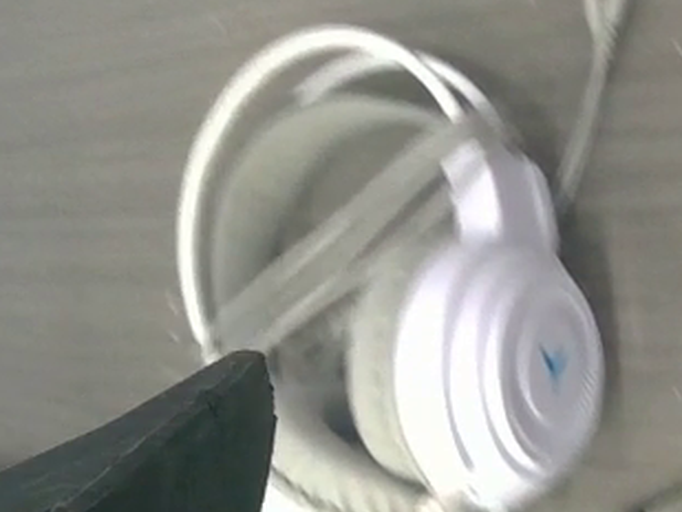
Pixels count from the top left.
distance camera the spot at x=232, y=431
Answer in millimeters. About 135 millimeters
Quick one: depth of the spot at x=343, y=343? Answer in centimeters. About 38.9 centimeters
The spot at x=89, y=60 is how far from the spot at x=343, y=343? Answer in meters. About 0.257 meters
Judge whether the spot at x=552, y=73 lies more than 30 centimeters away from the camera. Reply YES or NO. YES
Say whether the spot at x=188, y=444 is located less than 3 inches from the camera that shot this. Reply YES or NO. NO
